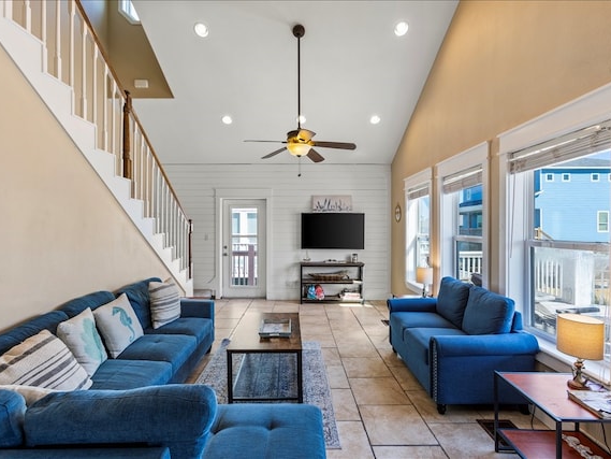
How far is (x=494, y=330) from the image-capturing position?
111 inches

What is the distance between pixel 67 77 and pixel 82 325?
309cm

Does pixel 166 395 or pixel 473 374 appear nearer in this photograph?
pixel 166 395

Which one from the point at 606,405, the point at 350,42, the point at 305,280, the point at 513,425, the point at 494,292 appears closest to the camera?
the point at 606,405

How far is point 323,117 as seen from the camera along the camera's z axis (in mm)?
5653

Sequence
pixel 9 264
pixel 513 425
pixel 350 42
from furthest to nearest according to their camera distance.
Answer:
pixel 350 42
pixel 513 425
pixel 9 264

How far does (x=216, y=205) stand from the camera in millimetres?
6804

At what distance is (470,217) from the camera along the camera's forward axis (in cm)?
412

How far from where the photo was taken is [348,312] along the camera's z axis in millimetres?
5898

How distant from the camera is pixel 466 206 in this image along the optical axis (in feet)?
13.9

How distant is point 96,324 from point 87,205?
1036 mm

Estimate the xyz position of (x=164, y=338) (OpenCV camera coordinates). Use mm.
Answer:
(-1237, 953, 3015)

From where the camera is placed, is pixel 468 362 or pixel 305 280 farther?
pixel 305 280

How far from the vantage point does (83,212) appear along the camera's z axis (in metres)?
2.90

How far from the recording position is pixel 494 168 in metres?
3.36

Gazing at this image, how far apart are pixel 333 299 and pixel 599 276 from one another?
465 cm

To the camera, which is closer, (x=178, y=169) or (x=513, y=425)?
(x=513, y=425)

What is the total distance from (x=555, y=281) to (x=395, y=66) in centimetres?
343

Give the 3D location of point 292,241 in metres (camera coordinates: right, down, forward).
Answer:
(-0.26, 0.23, 6.82)

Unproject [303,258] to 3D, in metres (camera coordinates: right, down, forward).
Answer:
(-0.05, 0.57, 6.83)

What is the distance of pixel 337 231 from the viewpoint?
6.70 metres

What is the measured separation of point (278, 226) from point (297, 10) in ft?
12.2

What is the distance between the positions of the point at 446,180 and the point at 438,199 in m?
0.29
